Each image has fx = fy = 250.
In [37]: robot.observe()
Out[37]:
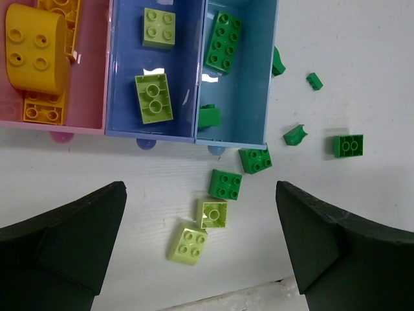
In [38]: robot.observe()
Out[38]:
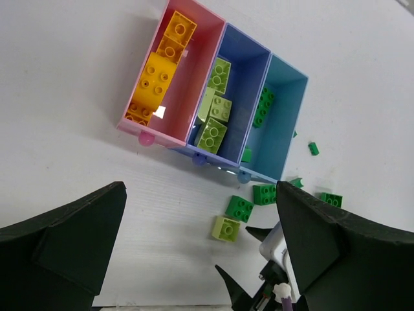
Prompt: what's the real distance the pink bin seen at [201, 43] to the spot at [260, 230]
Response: approx. 10.9 inches

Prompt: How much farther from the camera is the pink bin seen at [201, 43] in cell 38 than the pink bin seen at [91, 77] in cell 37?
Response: 4.0 inches

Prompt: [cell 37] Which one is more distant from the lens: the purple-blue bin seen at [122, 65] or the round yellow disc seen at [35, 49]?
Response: the purple-blue bin

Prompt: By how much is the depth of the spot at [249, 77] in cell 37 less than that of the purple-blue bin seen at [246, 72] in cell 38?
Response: 3.7 inches

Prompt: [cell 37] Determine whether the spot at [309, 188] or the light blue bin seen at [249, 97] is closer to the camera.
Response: the light blue bin seen at [249, 97]

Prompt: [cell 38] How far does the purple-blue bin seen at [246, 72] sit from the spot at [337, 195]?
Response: approx. 11.3 inches

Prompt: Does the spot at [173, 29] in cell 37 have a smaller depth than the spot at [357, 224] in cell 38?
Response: no

